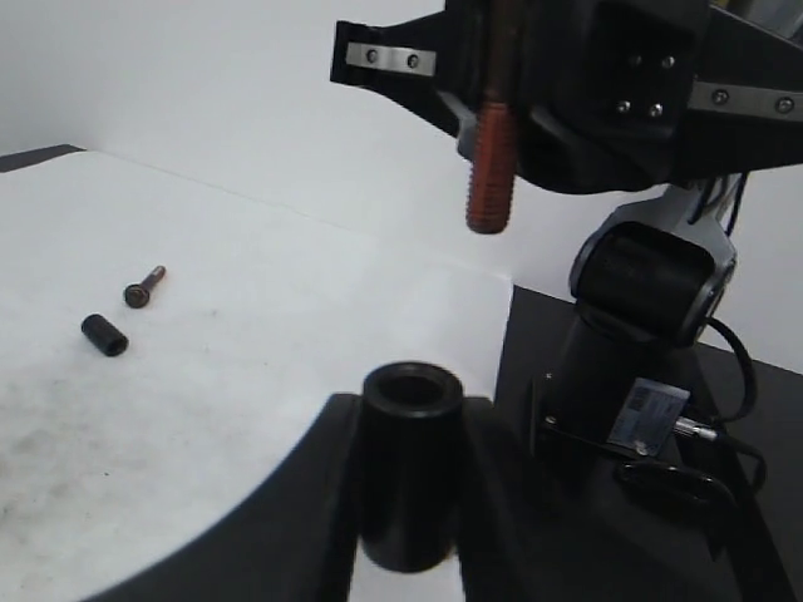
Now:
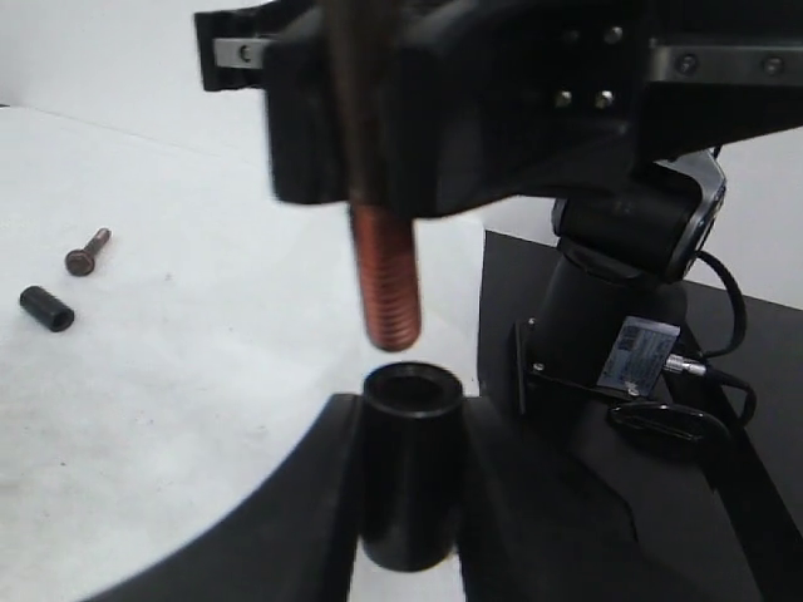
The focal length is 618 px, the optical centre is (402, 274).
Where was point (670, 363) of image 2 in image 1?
[680, 425]
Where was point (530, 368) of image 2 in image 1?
[542, 420]
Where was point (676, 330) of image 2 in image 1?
[686, 394]
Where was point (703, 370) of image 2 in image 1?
[713, 435]
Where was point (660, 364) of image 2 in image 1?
[669, 426]
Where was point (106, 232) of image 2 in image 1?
[161, 269]
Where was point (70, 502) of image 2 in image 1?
[111, 507]
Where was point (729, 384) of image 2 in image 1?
[741, 451]
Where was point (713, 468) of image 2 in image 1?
[716, 532]
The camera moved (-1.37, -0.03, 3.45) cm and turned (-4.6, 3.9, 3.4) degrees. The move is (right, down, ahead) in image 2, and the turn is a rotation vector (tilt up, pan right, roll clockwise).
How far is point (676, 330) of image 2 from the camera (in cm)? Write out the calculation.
In image 1: (686, 394)
Lens distortion: small
Without the rotation = (686, 394) rotated by (4.6, -3.9, -3.4) degrees = (639, 325)
Shift in x = 639 - 676 = -37 px
Pixels from centre = 639 - 402 = 237 px
Depth = (focal length * move right - pixels from centre * move ahead) / shift = (618 * (-1.37) - 237 * 3.45) / (-37) = (-846.66 - 817.65) / (-37) = -1664.31 / (-37) = 45.0 cm
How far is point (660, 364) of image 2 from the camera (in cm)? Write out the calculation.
In image 1: (669, 426)
Lens distortion: small
Without the rotation = (669, 426) rotated by (4.6, -3.9, -3.4) degrees = (624, 357)
Shift in x = 624 - 660 = -36 px
Pixels from centre = 624 - 402 = 222 px
Depth = (focal length * move right - pixels from centre * move ahead) / shift = (618 * (-1.37) - 222 * 3.45) / (-36) = (-846.66 - 765.9) / (-36) = -1612.56 / (-36) = 44.8 cm
